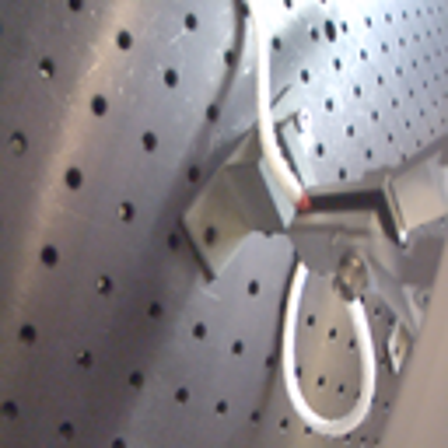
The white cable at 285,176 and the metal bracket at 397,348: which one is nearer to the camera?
The white cable.
